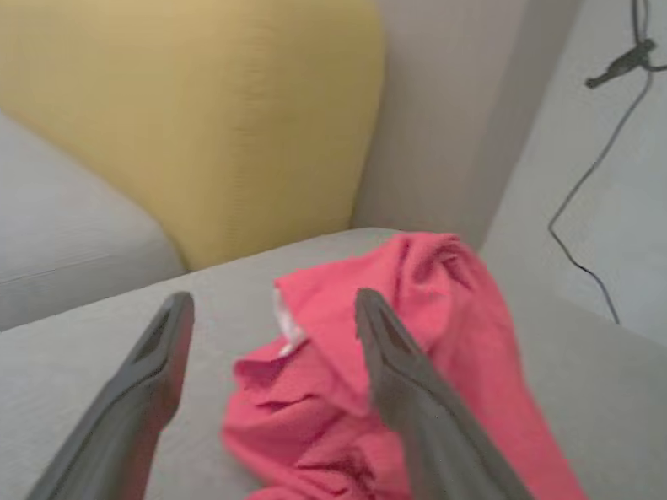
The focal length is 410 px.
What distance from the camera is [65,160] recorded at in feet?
2.24

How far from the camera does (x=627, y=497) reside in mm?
277

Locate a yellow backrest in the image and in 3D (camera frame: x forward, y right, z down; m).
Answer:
(204, 89), at (0.494, -0.157, -0.197)

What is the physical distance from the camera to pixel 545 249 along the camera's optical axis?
0.83 m

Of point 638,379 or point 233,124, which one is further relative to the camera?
point 233,124

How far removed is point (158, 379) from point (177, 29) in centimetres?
55.6

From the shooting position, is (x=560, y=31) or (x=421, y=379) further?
(x=560, y=31)

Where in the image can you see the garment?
[320, 419]

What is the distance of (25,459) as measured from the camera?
0.599ft

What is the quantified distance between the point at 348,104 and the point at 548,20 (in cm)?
30.4

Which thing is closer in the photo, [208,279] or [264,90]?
[208,279]

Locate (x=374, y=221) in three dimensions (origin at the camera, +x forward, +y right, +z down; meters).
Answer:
(0.757, 0.071, -0.050)

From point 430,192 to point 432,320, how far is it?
0.56 m

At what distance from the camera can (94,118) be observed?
66.6cm

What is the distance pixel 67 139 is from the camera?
0.76 metres

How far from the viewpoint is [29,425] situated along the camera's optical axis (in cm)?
20.0

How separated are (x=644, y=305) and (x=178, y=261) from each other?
2.507 ft

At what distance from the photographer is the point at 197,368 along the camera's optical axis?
27.0cm

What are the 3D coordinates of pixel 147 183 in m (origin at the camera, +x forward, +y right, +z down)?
(0.601, -0.283, -0.103)
